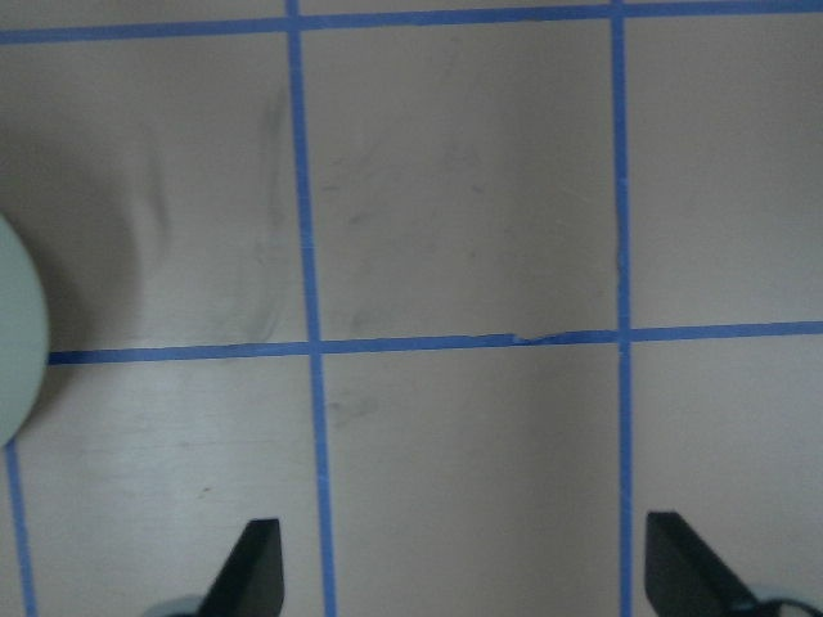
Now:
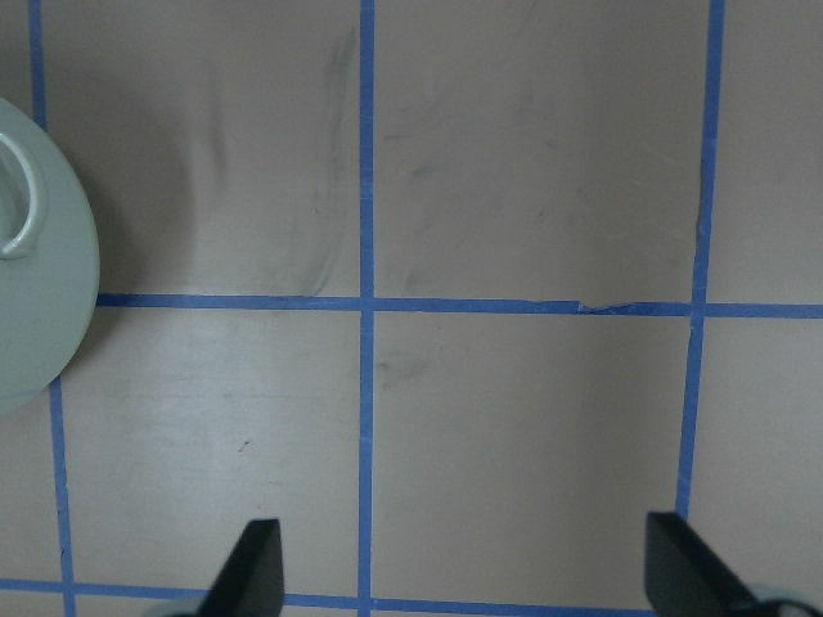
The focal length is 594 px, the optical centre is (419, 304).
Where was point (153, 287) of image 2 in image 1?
[103, 343]
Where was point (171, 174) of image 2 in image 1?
[116, 233]
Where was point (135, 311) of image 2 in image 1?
[87, 368]
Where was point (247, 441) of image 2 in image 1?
[205, 487]
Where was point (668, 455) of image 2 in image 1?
[607, 472]
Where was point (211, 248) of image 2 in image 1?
[159, 303]
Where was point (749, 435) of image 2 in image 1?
[679, 448]
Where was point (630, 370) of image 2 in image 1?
[567, 395]
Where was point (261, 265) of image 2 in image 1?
[209, 316]
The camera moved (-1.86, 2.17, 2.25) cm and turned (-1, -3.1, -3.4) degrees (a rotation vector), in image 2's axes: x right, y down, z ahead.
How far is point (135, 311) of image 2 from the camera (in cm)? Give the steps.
Match in image 1: (87, 368)
Lens distortion: small
Corrected for the turn = (87, 368) rotated by (1, 3.1, 3.4) degrees = (126, 338)
Parallax in y = 338 - 311 = 27 px
Pixels from centre = 338 - 304 = 34 px
Depth = (focal length · move down - pixels from centre · move ahead) / parallax = (594 · 2.17 - 34 · 2.25) / 27 = (1288.98 - 76.5) / 27 = 1212.48 / 27 = 44.9 cm
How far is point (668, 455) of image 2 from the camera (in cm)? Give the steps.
Match in image 1: (607, 472)
Lens distortion: small
Corrected for the turn = (607, 472) rotated by (1, 3.1, 3.4) degrees = (632, 476)
Parallax in x = 632 - 668 = -36 px
Pixels from centre = 632 - 419 = 213 px
Depth = (focal length · move right - pixels from centre · move ahead) / parallax = (594 · (-1.86) - 213 · 2.25) / (-36) = (-1104.84 - 479.25) / (-36) = -1584.09 / (-36) = 44.0 cm
